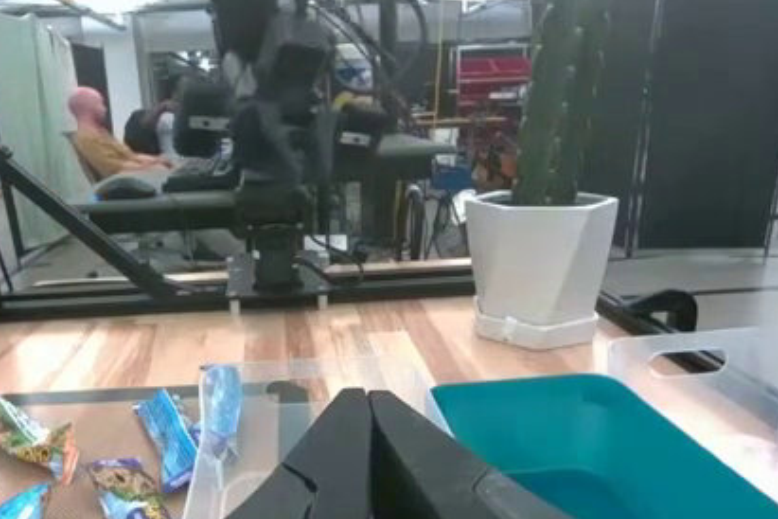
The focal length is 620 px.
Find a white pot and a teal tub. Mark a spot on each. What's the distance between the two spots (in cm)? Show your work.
White pot: pixel (538, 245), depth: about 58.8 cm
Teal tub: pixel (566, 432), depth: about 40.6 cm
Gap across the image: about 15.0 cm
Depth gap = 58.8 - 40.6 = 18.2 cm
Straight-line distance = sqrt(gap across the image^2 + depth gap^2) = sqrt(15.0^2 + 18.2^2) = 23.6 cm
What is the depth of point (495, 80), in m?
3.36
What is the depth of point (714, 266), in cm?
334.6
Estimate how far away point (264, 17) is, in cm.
53.2
